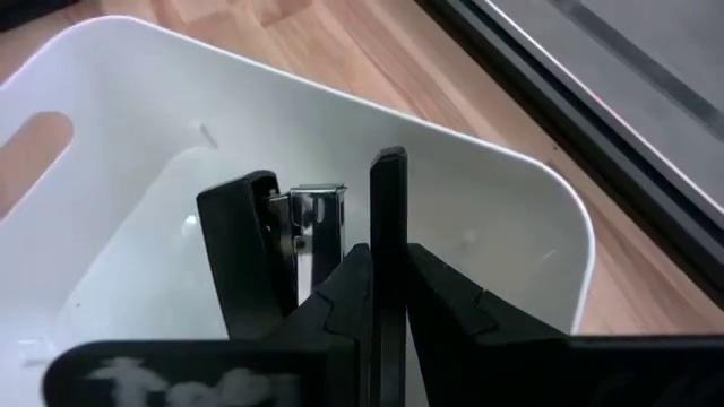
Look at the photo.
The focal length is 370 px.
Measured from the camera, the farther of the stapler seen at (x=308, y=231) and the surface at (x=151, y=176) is the surface at (x=151, y=176).
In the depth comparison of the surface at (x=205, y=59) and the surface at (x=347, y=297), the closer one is the surface at (x=347, y=297).
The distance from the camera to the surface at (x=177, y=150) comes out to 18 centimetres.
